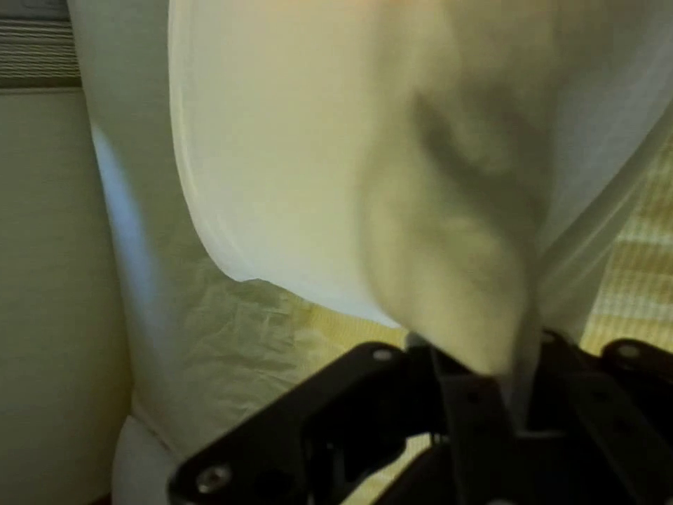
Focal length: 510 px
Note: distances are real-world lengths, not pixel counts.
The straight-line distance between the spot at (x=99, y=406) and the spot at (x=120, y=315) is 12.3 inches.
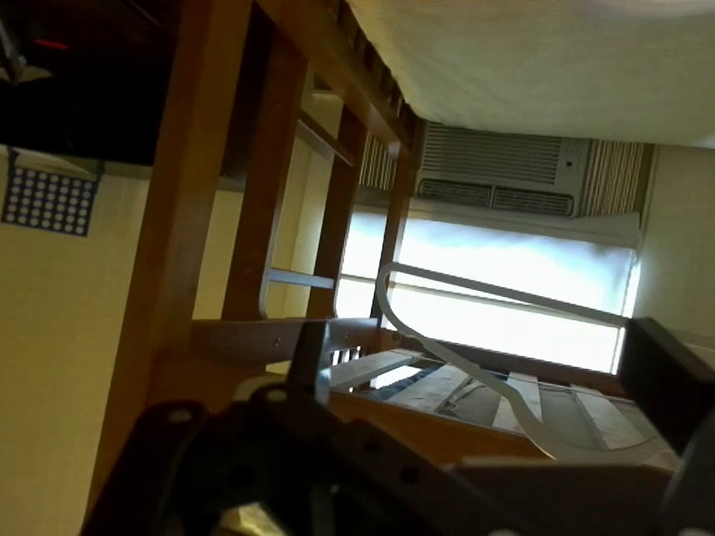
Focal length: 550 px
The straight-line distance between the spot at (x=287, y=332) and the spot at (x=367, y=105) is 20.6 inches.
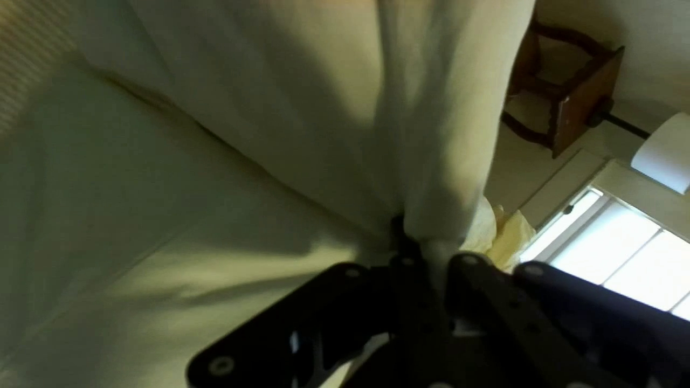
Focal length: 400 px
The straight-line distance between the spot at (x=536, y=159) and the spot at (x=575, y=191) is 9.9 inches.
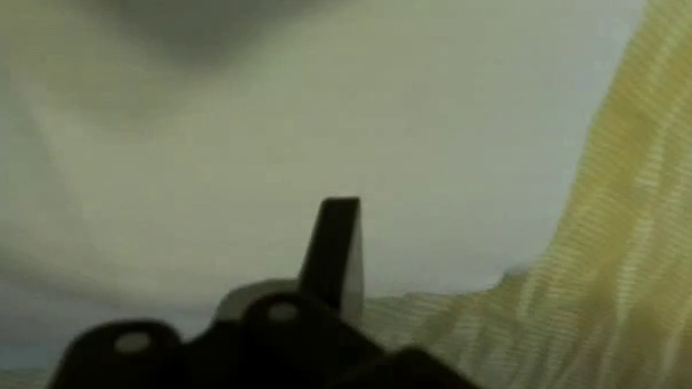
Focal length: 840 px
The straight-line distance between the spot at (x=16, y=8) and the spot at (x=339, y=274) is 10.7 inches.
